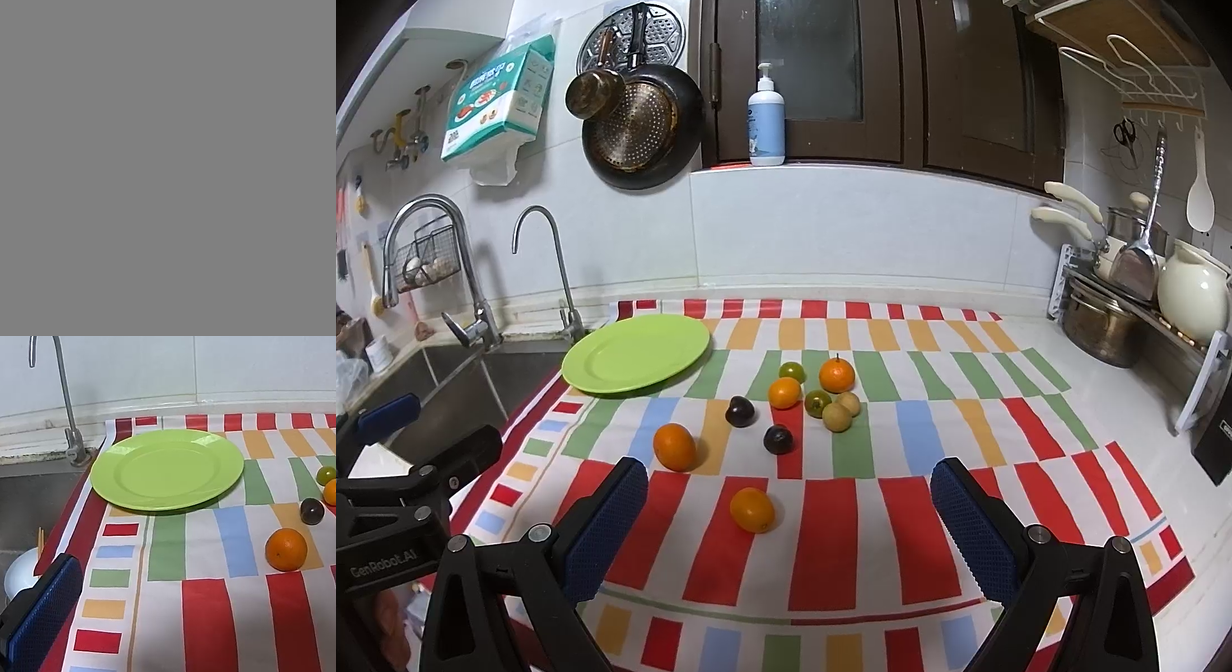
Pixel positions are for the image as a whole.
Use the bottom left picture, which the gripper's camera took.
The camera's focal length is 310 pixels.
(1) Need to know the nearer one: the green plate at (166,470) or the striped cloth at (239,609).
[A] the green plate
[B] the striped cloth
Solution: B
(2) What depth does the camera see pixel (200,396) at?
[A] 56.6 cm
[B] 392.6 cm
[C] 205.9 cm
[D] 108.0 cm
Solution: A
(3) Depth estimate for pixel (285,567), please.
[A] 27.4 cm
[B] 48.2 cm
Solution: A
(4) Which one is more in the foreground, pixel (7,536) or pixel (140,363)?
[A] pixel (7,536)
[B] pixel (140,363)
Solution: B
(5) How much distance separates the camera from pixel (56,536)?
[A] 68.6 cm
[B] 36.4 cm
[C] 10.2 cm
[D] 19.3 cm
Solution: B
